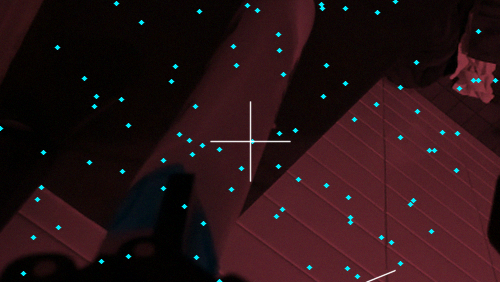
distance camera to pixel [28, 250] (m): 0.423
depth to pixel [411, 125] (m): 1.158
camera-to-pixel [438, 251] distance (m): 0.827
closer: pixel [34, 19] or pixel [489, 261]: pixel [34, 19]
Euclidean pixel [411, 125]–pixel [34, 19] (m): 0.912
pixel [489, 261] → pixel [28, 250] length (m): 0.763
